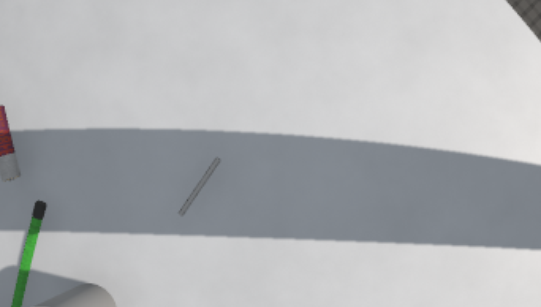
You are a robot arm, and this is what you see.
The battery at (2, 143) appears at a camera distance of 36.3 cm.
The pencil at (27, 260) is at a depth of 37.6 cm.
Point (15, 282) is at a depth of 38.9 cm.
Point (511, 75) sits 35.1 cm from the camera.
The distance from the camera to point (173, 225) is 37.6 cm.
